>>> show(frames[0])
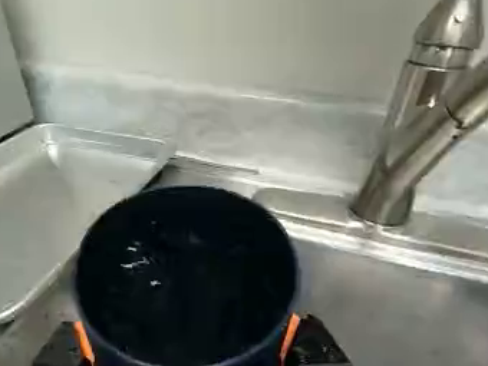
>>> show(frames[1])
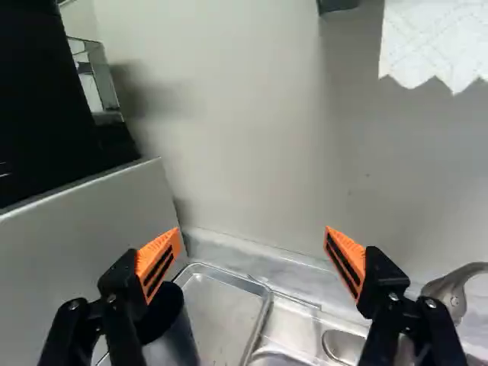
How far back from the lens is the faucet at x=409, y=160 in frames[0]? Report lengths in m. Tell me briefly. It's about 0.320 metres away.
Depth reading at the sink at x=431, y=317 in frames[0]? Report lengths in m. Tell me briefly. 0.370 metres or so.
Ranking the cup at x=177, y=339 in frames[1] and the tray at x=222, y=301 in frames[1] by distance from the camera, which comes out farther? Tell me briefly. The tray is further away.
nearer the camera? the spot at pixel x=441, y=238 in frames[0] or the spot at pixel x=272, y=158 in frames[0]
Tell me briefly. The spot at pixel x=441, y=238 in frames[0] is closest.
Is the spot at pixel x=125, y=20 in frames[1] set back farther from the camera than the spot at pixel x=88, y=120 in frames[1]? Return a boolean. true
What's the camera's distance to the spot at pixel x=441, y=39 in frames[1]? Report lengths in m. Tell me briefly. 0.086 metres, roughly.
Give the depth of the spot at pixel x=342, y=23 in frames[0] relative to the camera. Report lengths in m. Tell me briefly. Roughly 0.421 metres from the viewpoint.
